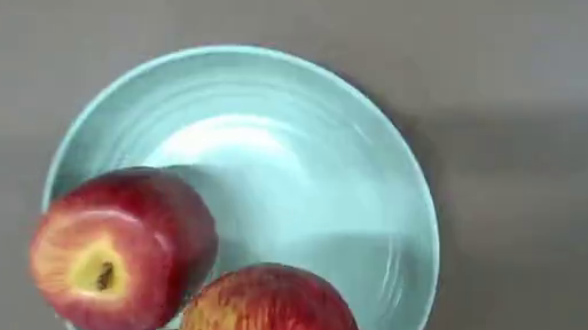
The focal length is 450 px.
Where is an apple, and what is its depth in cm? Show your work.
Location: (126, 243)
Opposite edges: (63, 316), (182, 180)
Size in pixels = √((182 − 63)² + (316 − 180)²) = 181 px
Physical size ≈ 7.5 cm
Depth = focal length × physical size / size in pixels = 450 × 7.5 / 181 = 18.6 cm
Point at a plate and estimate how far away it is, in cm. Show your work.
Location: (310, 181)
Opposite edges: (94, 99), (438, 252)
Size in pixels = √((438 − 94)² + (252 − 99)²) = 376 px
Physical size ≈ 18.1 cm
Depth = focal length × physical size / size in pixels = 450 × 18.1 / 376 = 21.7 cm
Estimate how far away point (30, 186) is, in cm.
25.7
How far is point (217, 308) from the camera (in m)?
0.13
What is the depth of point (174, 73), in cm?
21.7
